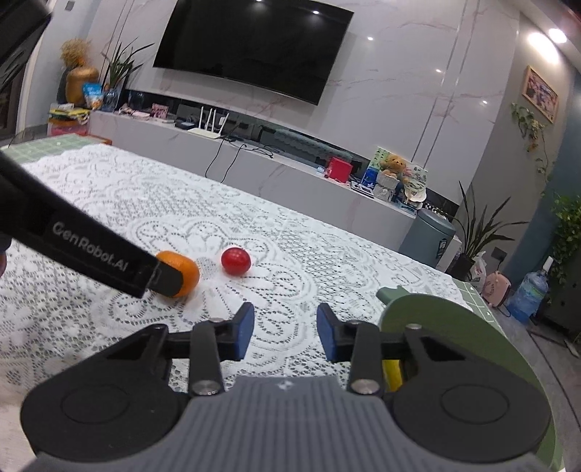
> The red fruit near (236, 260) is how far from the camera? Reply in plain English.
The red fruit near (236, 260) lies at roughly 28.3 centimeters from the camera.
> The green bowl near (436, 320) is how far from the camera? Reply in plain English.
The green bowl near (436, 320) lies at roughly 22.2 centimeters from the camera.
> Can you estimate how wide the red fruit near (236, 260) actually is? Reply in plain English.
The width of the red fruit near (236, 260) is 3.3 centimeters.
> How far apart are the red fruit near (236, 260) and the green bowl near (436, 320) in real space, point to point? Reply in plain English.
From the red fruit near (236, 260) to the green bowl near (436, 320) it is 21.0 centimeters.
